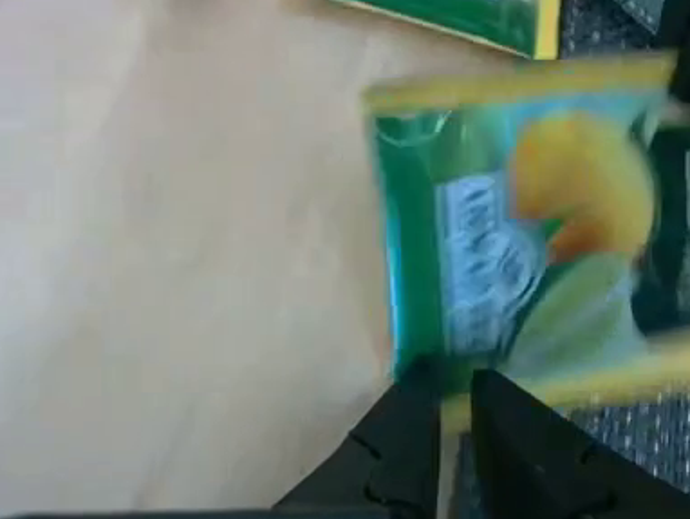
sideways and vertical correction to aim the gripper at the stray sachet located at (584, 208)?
2.0 centimetres right; 3.4 centimetres up
